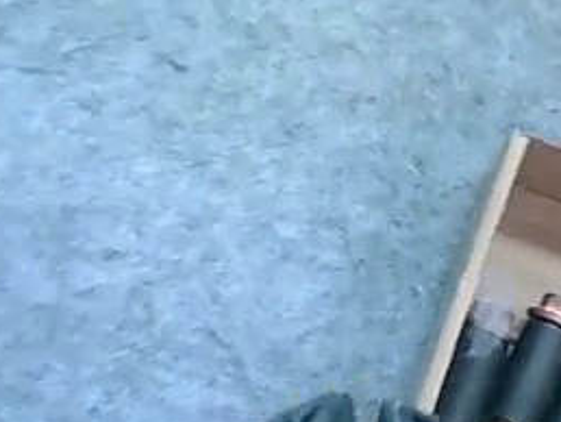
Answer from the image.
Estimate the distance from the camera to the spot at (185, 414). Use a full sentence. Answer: In camera coordinates, the spot at (185, 414) has a depth of 12.5 inches.
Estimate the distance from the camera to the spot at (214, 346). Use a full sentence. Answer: In camera coordinates, the spot at (214, 346) has a depth of 12.7 inches.
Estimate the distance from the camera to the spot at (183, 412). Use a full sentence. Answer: In camera coordinates, the spot at (183, 412) has a depth of 12.5 inches.
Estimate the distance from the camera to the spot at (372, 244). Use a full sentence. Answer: In camera coordinates, the spot at (372, 244) has a depth of 12.8 inches.
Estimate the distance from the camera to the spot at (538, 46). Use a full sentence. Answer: In camera coordinates, the spot at (538, 46) has a depth of 13.3 inches.
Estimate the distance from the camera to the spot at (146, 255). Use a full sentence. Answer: In camera coordinates, the spot at (146, 255) has a depth of 12.9 inches.
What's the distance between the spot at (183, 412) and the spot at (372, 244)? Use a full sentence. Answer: The distance separating the spot at (183, 412) and the spot at (372, 244) is roughly 3.2 inches.
